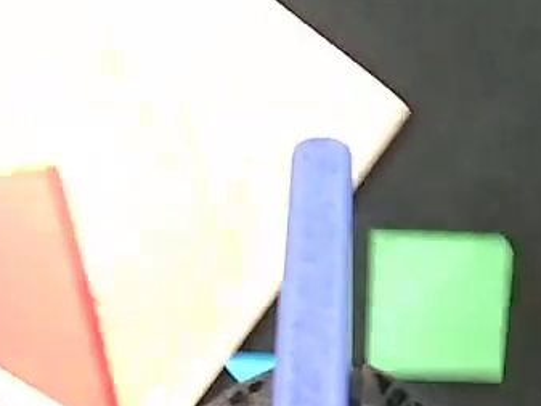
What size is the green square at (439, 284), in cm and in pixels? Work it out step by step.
Physical size ≈ 4.0 cm
Endpoints: (436, 380), (441, 231)
Apparent size = √((441 − 436)² + (380 − 231)²) = 149 px
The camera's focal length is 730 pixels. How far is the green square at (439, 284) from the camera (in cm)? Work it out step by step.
Distance = focal length × physical size / apparent size = 730 × 4.0 / 149 = 19.6 cm
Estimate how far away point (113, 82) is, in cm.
17.8
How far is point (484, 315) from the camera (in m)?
0.194
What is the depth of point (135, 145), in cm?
18.2
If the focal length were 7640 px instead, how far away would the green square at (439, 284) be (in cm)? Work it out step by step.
Distance = focal length × physical size / apparent size = 7640 × 4.0 / 149 = 205.1 cm
